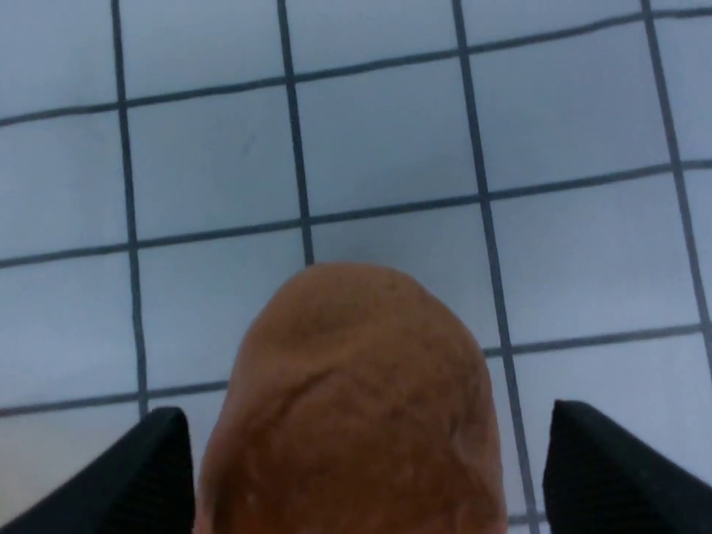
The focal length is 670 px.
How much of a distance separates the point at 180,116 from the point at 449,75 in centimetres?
7.3

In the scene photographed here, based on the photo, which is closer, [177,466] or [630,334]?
[177,466]

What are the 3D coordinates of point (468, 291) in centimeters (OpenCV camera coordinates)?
(2.9, 0.6, 17.1)

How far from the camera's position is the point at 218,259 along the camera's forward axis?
0.581ft

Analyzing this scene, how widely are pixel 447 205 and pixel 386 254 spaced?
0.021 meters

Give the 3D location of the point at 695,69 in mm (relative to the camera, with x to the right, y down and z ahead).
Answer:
(86, -50, 175)

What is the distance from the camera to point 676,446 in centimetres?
16.3

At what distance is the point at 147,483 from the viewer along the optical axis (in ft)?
0.315

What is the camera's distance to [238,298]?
0.175 meters

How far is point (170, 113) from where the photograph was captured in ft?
0.603

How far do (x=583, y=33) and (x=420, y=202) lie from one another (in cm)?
6.1

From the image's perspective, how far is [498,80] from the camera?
0.585 ft

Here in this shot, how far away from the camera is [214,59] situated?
0.608ft

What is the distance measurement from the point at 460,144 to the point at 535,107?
0.021 metres

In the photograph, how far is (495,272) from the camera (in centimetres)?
17.1

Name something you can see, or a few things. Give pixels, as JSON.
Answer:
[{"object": "potato", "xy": [351, 400]}]
